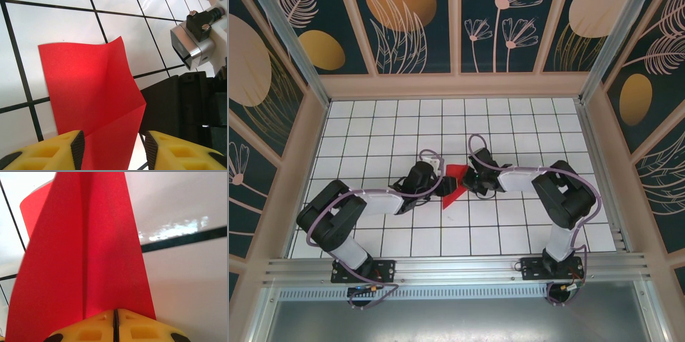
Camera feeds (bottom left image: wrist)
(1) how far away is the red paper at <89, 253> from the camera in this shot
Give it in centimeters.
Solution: Roughly 9.0 cm.
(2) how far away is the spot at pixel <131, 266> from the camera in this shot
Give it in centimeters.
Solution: Roughly 7.7 cm.
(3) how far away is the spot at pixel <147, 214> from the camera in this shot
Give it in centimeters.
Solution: Roughly 6.8 cm.
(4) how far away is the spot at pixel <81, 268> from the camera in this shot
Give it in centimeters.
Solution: Roughly 9.6 cm.
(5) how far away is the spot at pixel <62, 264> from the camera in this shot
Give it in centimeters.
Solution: Roughly 9.5 cm.
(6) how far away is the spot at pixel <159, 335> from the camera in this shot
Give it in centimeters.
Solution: Roughly 6.1 cm.
